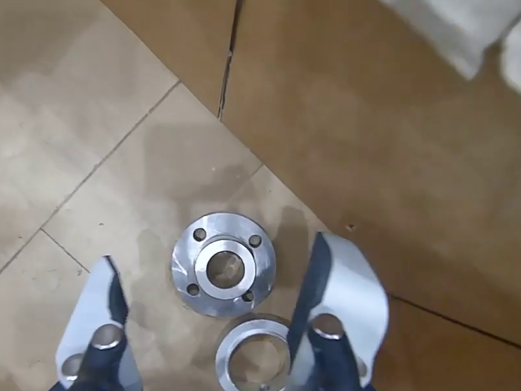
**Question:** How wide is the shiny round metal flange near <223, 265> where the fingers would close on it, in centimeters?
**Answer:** 5.8

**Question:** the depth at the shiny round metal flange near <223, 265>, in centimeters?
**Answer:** 18.0

